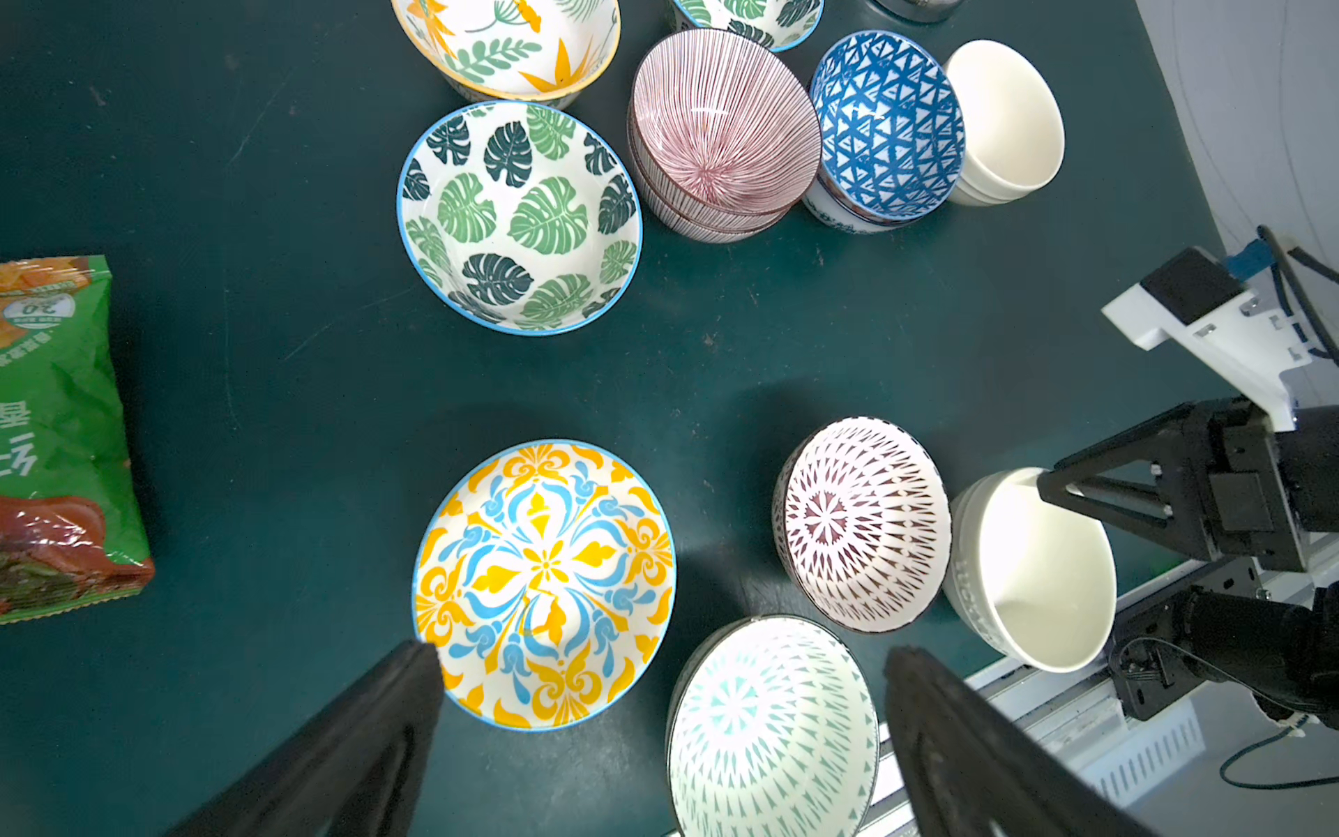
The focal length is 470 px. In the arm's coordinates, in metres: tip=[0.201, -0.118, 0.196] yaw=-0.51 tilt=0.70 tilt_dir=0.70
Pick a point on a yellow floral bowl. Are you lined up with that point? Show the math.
Yellow floral bowl: at (542, 584)
Spot straight below the gripper: (572, 561)
Offset right in the image ≈ -0.016 m
Offset up in the image ≈ -0.010 m
Image right, in the arm's axes = (cos(yaw), sin(yaw)) = (cos(-0.51), sin(-0.51)) = (0.873, -0.488)
Image up, in the arm's axes = (-sin(yaw), cos(yaw)) = (0.488, 0.873)
Move = offset right × image right + offset up × image up = -0.016 × (0.873, -0.488) + (-0.010) × (0.488, 0.873) = (-0.019, -0.001) m
Target = tip + move = (0.201, -0.118) + (-0.019, -0.001) = (0.182, -0.119) m
Distance to move = √((-0.019)² + (-0.001)²) = 0.019 m
Lined up (within 0.02 m)? 0.019 < 0.02, so yes
